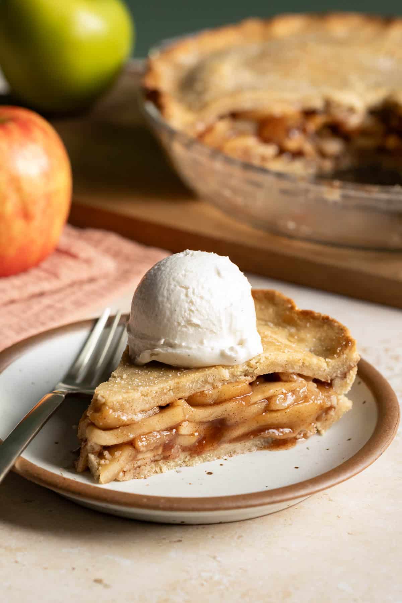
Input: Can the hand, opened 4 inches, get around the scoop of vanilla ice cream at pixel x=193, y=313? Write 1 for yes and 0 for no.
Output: 1
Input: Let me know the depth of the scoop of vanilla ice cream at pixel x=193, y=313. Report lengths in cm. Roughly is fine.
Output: 50 centimeters
